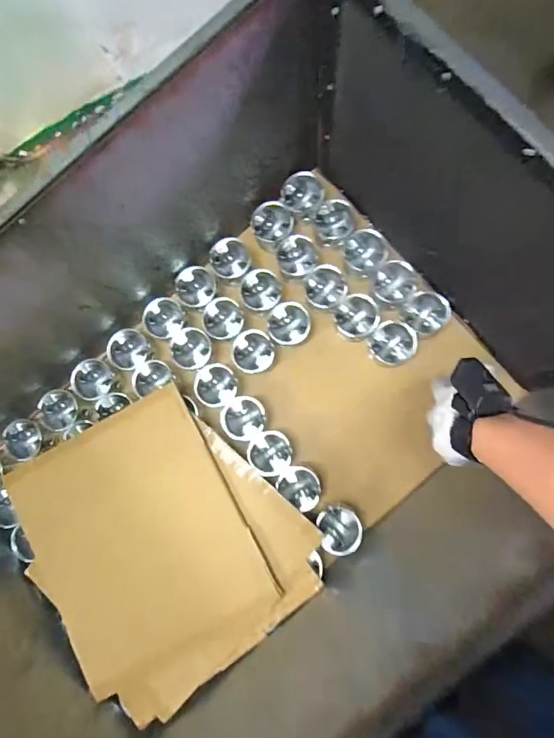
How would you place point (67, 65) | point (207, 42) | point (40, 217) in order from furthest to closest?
point (67, 65)
point (40, 217)
point (207, 42)

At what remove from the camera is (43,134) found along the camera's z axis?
1238 mm

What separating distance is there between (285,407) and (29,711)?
0.710m

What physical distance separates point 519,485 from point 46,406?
91.8 centimetres

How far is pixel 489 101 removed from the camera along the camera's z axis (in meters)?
0.463

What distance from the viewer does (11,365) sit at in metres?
0.811

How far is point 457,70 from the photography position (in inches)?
18.61

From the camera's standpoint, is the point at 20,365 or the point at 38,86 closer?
the point at 20,365

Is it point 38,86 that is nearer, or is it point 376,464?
point 376,464

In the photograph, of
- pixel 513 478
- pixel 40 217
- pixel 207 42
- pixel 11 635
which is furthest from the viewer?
pixel 11 635

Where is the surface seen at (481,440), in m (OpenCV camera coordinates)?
(0.204, 0.071, 0.412)

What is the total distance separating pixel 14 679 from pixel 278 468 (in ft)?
1.936

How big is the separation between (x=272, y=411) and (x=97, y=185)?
1.834 ft

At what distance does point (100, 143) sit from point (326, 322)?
55.7 centimetres

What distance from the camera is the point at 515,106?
46.6cm

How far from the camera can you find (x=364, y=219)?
0.937 metres

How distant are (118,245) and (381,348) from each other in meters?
0.560

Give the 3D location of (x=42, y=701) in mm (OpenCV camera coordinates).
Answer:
(-420, 596, 741)

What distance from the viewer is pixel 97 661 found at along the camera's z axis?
2.688ft

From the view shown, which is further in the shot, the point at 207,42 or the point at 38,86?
the point at 38,86

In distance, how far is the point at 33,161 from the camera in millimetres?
1286

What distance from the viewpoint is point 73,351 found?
88.1cm

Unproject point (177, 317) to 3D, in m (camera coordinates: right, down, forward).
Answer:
(-0.222, -0.116, 0.928)
